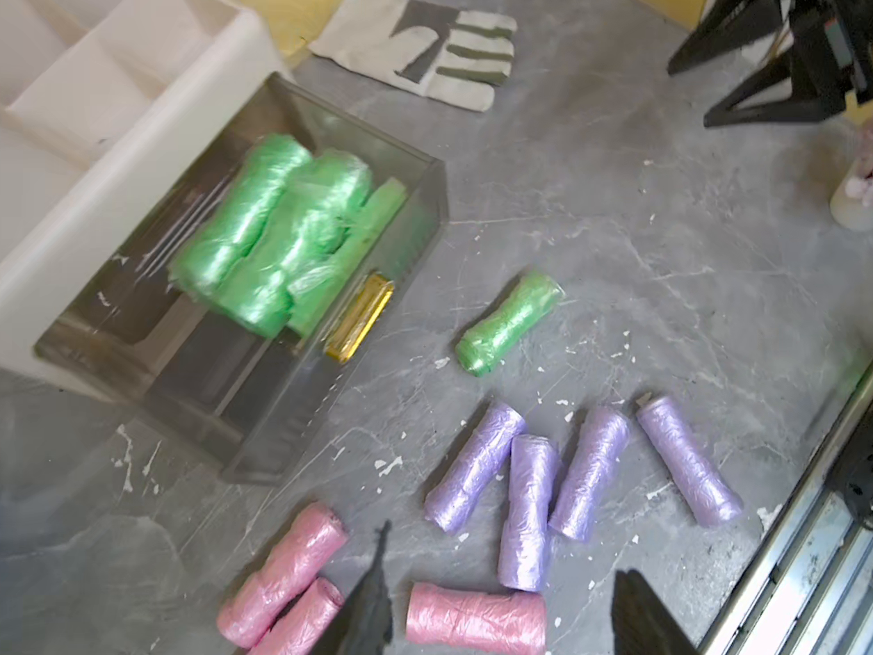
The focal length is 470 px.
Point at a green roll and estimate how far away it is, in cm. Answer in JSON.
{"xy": [483, 346], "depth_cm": 41.0}
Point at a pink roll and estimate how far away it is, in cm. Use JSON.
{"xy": [316, 537], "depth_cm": 36.2}
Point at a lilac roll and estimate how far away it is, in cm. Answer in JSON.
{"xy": [714, 503], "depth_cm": 36.1}
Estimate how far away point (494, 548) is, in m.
0.386
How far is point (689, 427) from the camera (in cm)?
38.7
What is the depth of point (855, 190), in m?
0.416
